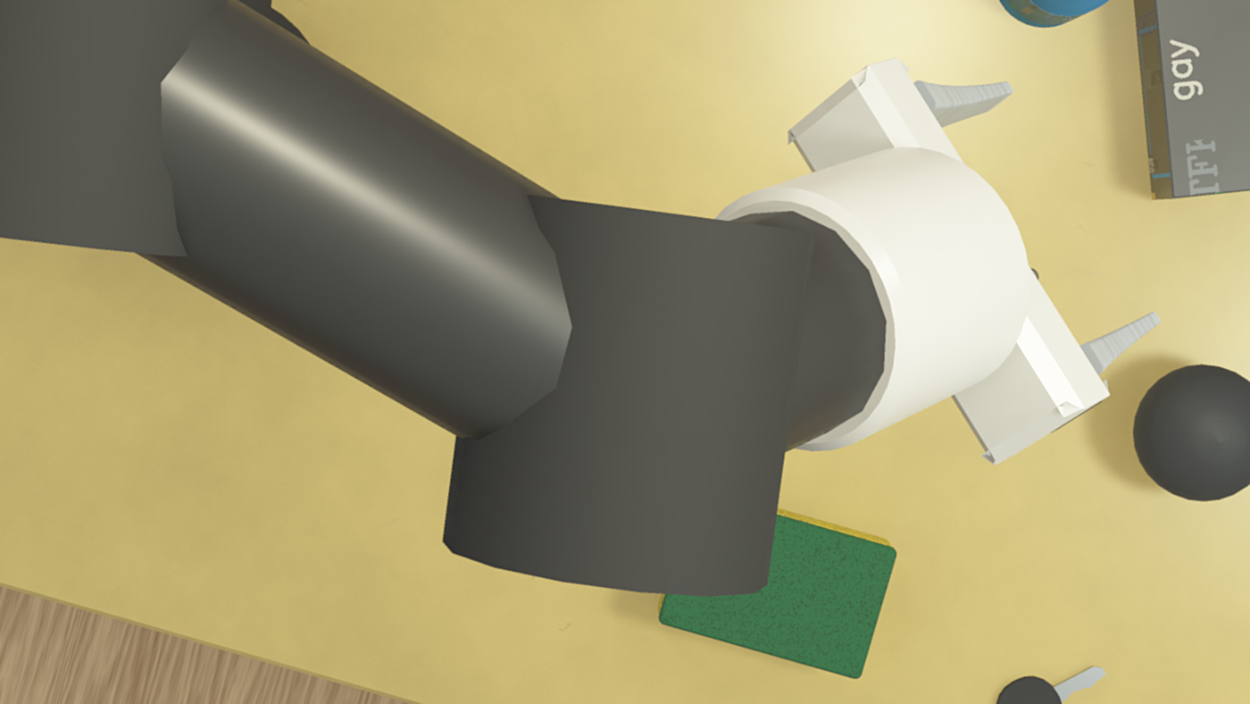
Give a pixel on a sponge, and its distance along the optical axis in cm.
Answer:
(801,599), 96.6 cm

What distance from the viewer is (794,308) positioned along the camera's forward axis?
1.830 ft

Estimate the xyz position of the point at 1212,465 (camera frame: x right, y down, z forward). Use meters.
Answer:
(0.237, 0.046, 0.941)

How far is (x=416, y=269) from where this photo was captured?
0.527 meters

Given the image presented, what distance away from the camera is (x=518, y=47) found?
98.7 centimetres

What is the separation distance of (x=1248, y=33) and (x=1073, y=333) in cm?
14.4

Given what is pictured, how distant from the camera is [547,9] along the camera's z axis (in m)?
0.986

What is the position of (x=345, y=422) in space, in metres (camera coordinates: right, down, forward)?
(-0.119, 0.030, 0.995)

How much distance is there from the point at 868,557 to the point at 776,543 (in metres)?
0.038

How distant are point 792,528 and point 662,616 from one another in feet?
0.214

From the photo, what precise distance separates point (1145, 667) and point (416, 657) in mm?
313

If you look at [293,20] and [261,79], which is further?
[293,20]

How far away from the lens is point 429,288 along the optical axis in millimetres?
528

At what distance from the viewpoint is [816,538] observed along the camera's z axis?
3.164 ft

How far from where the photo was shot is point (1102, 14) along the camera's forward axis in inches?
38.81

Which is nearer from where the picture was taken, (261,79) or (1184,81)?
(261,79)

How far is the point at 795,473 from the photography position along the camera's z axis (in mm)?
996
